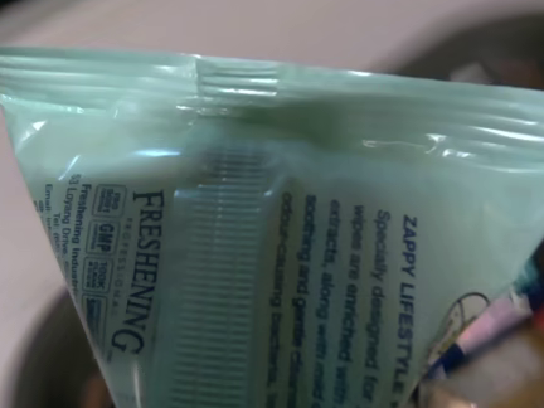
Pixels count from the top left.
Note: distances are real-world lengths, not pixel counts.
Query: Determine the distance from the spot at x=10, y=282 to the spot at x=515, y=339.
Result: 46.3 cm
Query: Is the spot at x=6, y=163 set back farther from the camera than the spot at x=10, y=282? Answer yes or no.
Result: no
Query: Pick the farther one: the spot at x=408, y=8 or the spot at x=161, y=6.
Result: the spot at x=408, y=8
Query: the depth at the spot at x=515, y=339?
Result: 35.4 cm
